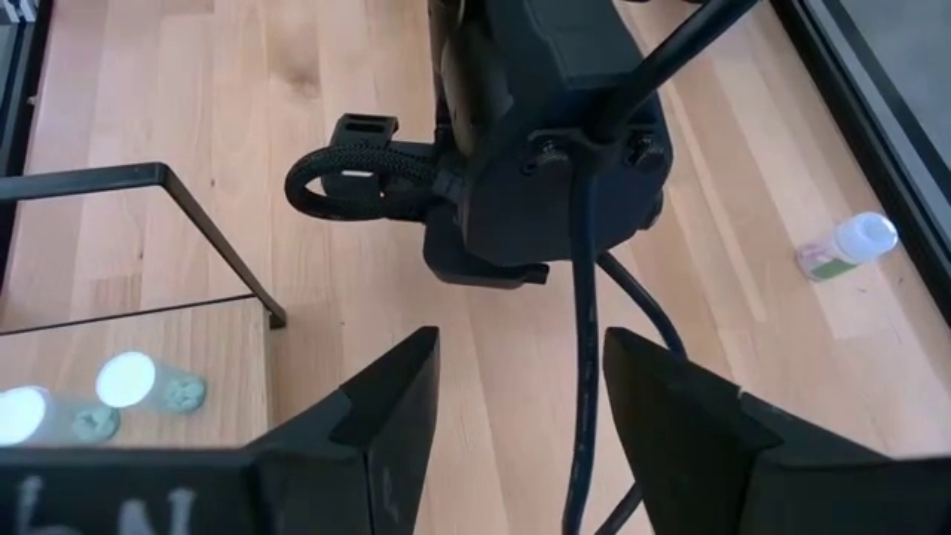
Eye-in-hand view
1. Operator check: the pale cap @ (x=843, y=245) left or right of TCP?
right
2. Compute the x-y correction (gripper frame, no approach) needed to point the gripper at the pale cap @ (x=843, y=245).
26.6 cm to the right and 5.5 cm down
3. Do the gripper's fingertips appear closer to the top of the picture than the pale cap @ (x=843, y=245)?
no
